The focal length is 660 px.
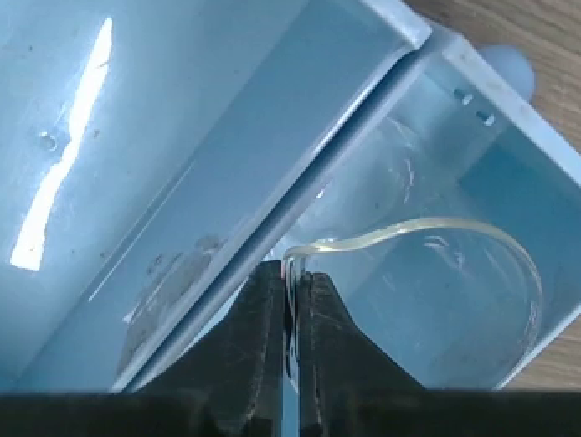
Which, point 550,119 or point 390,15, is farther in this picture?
point 550,119

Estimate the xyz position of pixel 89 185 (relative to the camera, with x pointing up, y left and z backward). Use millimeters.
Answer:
(10, 58, -191)

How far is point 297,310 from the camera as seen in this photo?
4.60 inches

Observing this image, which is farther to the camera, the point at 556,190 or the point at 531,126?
the point at 556,190

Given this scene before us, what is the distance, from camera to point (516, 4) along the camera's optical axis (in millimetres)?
186

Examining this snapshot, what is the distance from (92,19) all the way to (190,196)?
2.07 inches

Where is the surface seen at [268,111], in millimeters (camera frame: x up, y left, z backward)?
(25, 5, -153)

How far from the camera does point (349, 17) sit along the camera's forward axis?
0.446 ft

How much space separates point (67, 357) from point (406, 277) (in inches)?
4.11

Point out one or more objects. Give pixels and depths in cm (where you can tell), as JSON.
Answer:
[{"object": "small clear beaker", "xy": [467, 290]}, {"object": "light-blue divided box", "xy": [183, 22], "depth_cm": 17.4}]

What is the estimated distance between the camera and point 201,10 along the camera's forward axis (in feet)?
0.570

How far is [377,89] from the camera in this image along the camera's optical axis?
0.116 meters

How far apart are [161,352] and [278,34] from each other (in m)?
0.092

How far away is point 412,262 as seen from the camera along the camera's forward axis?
201mm

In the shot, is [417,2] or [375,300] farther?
[375,300]

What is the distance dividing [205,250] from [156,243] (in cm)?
4.7

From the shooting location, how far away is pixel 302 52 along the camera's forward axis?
154 millimetres

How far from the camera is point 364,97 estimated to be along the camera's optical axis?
4.52 inches
